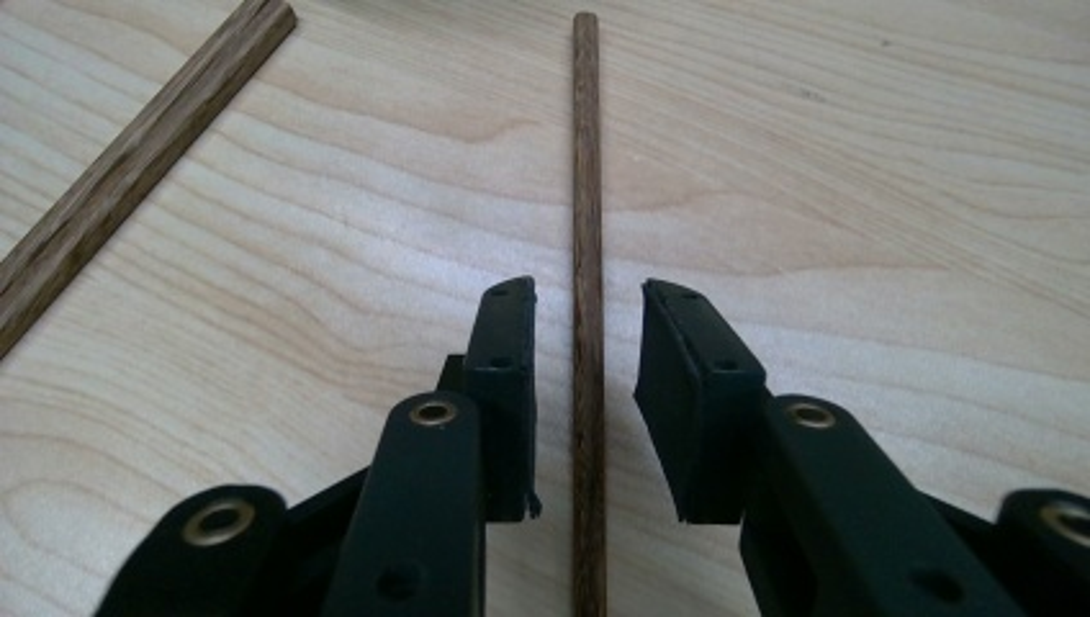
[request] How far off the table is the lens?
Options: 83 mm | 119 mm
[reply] 119 mm
